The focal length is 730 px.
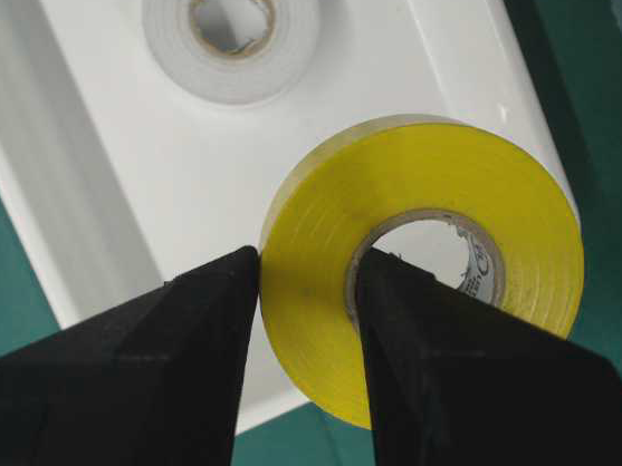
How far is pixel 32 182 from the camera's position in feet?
0.96

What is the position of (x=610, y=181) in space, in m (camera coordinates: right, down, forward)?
(0.150, -0.026, 0.364)

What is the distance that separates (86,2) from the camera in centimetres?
32.0

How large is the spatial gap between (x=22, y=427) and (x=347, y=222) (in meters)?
0.08

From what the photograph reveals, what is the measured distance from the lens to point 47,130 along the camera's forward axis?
31.6 centimetres

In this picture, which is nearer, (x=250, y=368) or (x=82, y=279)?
(x=82, y=279)

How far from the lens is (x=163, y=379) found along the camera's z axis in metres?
0.09

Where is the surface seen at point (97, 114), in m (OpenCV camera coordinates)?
(-0.095, -0.053, 0.324)

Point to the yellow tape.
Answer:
(428, 256)

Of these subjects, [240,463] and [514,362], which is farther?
[240,463]

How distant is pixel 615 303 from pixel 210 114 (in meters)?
0.22

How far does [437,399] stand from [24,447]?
46 mm

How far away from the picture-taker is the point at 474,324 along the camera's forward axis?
0.331 ft

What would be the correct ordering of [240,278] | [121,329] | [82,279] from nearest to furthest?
[121,329]
[240,278]
[82,279]

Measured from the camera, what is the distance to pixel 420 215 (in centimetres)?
14.5

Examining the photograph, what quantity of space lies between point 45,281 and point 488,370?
239 mm

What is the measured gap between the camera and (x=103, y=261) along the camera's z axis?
322 mm

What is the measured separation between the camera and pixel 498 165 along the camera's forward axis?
0.14 meters
